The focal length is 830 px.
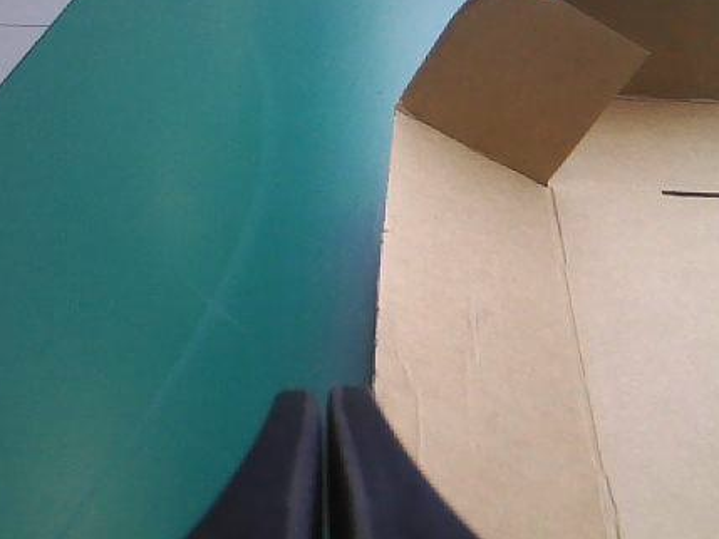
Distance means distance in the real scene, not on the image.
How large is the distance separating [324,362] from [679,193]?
0.228m

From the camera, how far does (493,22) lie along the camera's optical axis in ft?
1.322

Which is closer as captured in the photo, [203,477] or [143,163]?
[203,477]

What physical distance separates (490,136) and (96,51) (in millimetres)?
310

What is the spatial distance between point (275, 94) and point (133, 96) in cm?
9.4

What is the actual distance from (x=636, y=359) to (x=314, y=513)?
0.300 metres

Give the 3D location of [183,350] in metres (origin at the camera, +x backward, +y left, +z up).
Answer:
(-0.364, 0.078, -0.036)

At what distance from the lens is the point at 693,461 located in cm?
32.5

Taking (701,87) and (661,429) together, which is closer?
(661,429)

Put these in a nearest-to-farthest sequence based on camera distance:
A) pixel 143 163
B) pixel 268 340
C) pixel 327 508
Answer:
pixel 327 508 → pixel 268 340 → pixel 143 163

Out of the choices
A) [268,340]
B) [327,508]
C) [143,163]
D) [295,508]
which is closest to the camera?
[295,508]

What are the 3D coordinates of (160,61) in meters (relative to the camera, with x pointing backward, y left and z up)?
(-0.576, 0.141, 0.148)

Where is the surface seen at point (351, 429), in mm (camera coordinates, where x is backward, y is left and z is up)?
(-102, 1, -20)

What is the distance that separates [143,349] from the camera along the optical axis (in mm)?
364

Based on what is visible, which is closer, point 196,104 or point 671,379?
point 671,379

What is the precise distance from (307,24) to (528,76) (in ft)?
0.834

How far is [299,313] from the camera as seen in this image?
382 mm

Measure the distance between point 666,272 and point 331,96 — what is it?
240mm

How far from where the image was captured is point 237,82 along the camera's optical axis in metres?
0.553

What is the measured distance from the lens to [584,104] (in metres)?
0.431

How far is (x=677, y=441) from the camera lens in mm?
333

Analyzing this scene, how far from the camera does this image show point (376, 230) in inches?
16.96

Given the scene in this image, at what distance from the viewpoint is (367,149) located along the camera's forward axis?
48.9 centimetres
